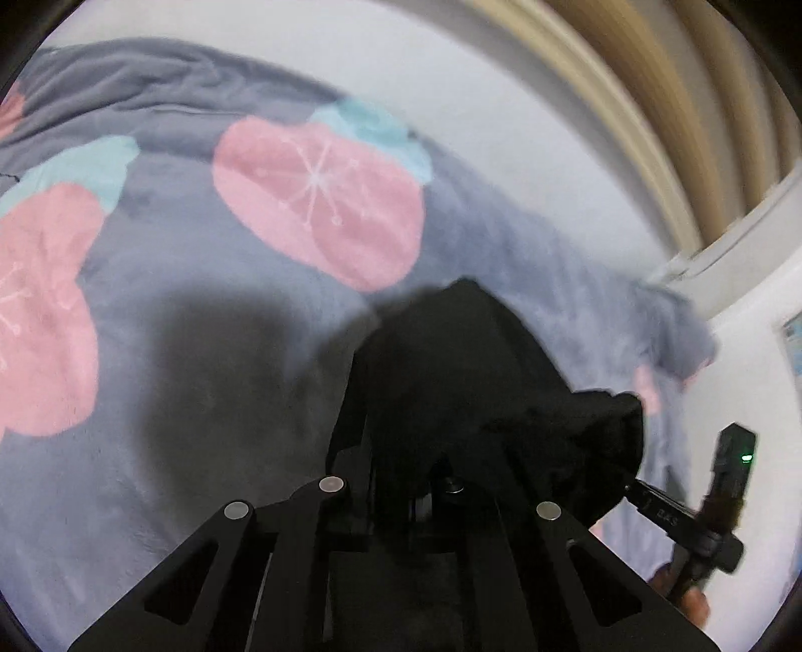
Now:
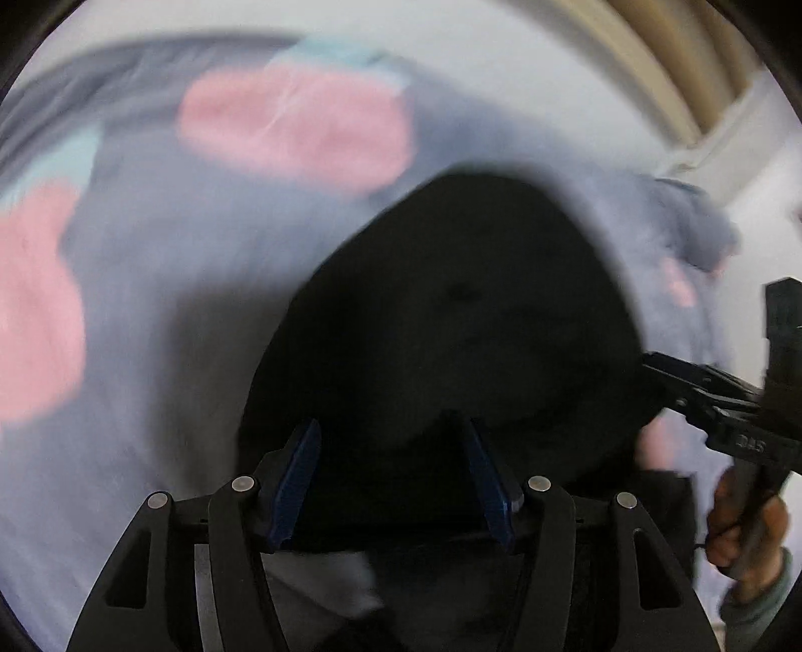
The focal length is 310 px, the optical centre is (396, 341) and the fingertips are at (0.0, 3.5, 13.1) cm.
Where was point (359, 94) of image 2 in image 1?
[386, 177]
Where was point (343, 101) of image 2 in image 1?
[371, 182]
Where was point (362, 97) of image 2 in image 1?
[389, 182]
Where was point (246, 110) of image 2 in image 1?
[275, 174]
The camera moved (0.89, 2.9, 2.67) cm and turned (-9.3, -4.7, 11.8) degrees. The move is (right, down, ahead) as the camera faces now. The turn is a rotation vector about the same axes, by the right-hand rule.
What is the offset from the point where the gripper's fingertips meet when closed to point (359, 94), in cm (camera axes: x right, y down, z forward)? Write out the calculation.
In image 1: (386, 177)
Lens distortion: too large to triangulate
Estimated depth: about 20.9 cm
Right of the camera: about -3.3 cm
Down from the camera: about -21.9 cm
Offset = (right, down, depth) - fingertips = (-3.3, -21.9, 20.9) - (0.0, 3.5, 13.1) = (-3.3, -25.4, 7.8) cm
Between the fingers? no
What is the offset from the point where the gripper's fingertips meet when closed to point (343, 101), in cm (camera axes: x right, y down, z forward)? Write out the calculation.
In image 1: (371, 182)
Lens distortion: too large to triangulate
Estimated depth: about 20.1 cm
Right of the camera: about -4.5 cm
Down from the camera: about -20.3 cm
Offset = (right, down, depth) - fingertips = (-4.5, -20.3, 20.1) - (0.0, 3.5, 13.1) = (-4.5, -23.8, 7.0) cm
Between the fingers? no
